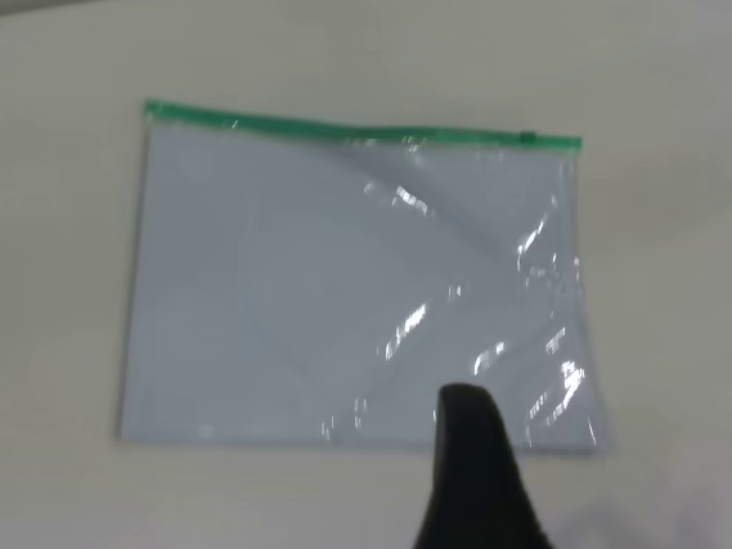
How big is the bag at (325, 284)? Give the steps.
Physical size ≈ 29.5 cm
Endpoints: (137, 270), (582, 304)
Size in pixels = √((582 - 137)² + (304 - 270)²) = 446 px
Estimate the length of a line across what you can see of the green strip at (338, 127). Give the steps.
Physical size ≈ 31.5 cm
Endpoints: (145, 111), (581, 148)
Size in pixels = √((581 - 145)² + (148 - 111)²) = 438 px
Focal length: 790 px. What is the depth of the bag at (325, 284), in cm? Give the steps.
Depth = focal length · physical size / size in pixels = 790 · 29.5 / 446 = 52.3 cm
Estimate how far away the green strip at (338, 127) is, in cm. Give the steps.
Depth = focal length · physical size / size in pixels = 790 · 31.5 / 438 = 56.8 cm
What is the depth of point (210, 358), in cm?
49.1
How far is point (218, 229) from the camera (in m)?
0.53
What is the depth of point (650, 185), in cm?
57.6
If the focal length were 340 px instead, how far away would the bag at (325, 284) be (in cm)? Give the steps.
Depth = focal length · physical size / size in pixels = 340 · 29.5 / 446 = 22.5 cm
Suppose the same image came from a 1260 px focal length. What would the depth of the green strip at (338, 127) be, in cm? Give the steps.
Depth = focal length · physical size / size in pixels = 1260 · 31.5 / 438 = 90.6 cm
